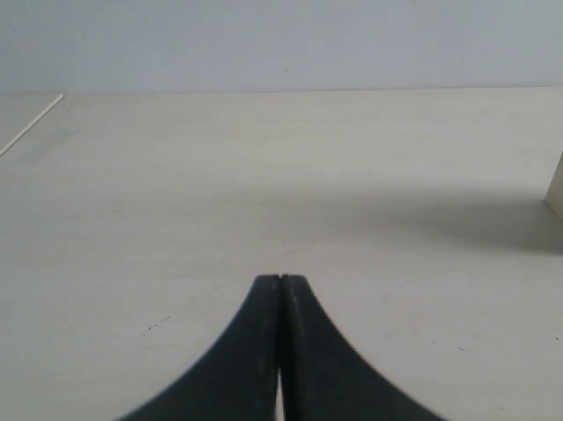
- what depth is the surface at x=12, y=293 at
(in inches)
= 13.8
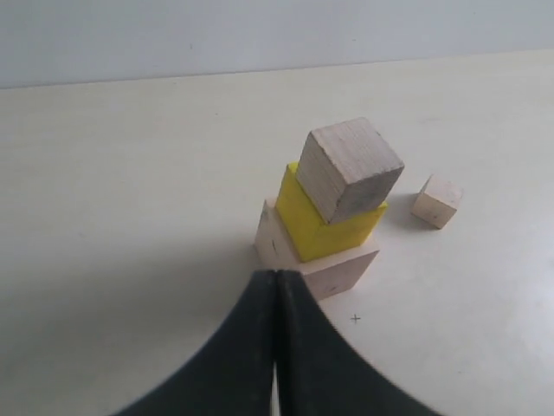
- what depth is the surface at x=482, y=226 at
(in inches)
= 20.3
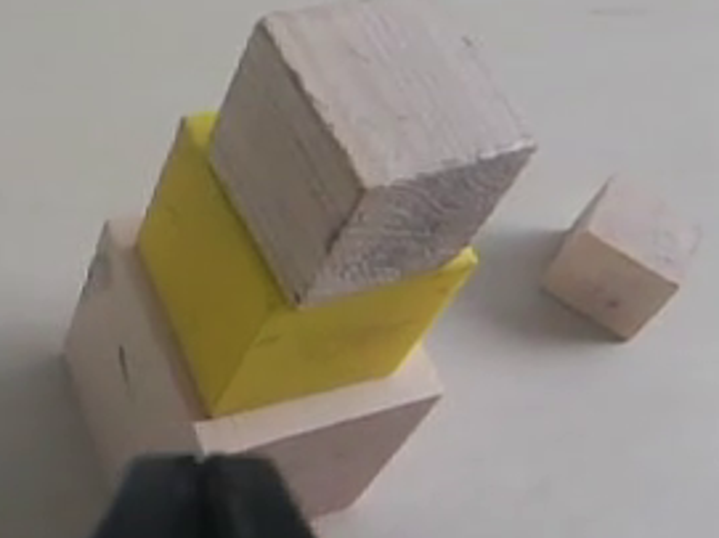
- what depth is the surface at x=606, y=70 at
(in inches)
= 24.6
